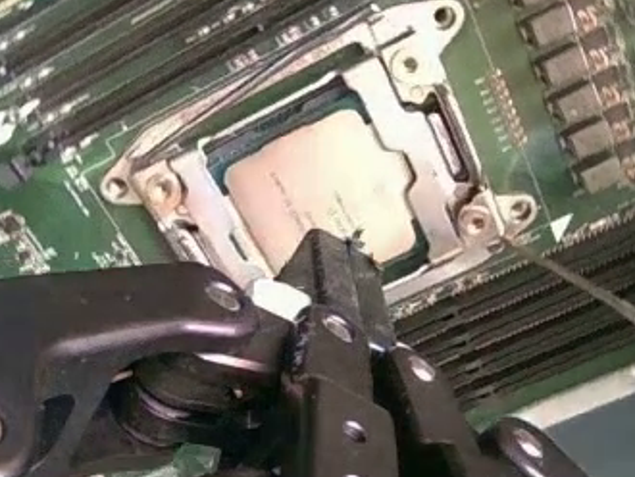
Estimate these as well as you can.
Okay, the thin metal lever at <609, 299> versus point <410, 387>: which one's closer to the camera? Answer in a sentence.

Measured from the camera, the closer of the thin metal lever at <609, 299> and point <410, 387> is point <410, 387>.

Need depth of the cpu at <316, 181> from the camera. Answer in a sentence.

The z-distance from the camera to the cpu at <316, 181> is 20.3cm.

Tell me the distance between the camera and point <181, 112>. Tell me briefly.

Point <181, 112> appears at a camera distance of 20.1cm.

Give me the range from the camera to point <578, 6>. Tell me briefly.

In camera coordinates, point <578, 6> has a depth of 19.7cm.

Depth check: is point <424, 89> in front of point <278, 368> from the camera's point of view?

no

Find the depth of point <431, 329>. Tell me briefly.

The depth of point <431, 329> is 22.8cm.

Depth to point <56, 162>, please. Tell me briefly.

The camera is separated from point <56, 162> by 20.7cm.

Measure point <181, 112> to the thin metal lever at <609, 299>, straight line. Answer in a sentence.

Going straight from point <181, 112> to the thin metal lever at <609, 299> covers 13.4cm.

